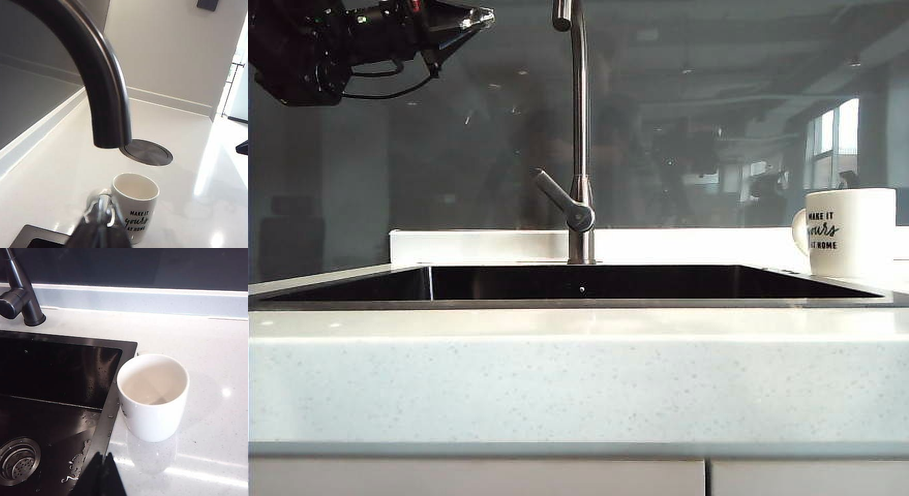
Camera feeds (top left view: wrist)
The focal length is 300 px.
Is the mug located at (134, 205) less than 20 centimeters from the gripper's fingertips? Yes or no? No.
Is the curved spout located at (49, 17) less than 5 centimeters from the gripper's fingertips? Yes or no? No.
